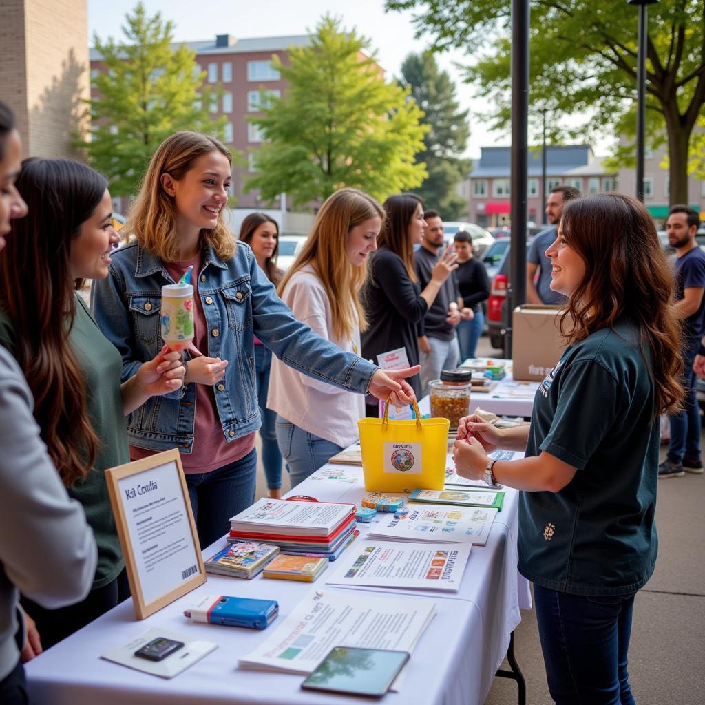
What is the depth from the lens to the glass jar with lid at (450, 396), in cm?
330.3
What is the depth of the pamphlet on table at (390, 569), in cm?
191.6
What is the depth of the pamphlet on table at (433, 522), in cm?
220.7
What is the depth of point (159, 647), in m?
1.501
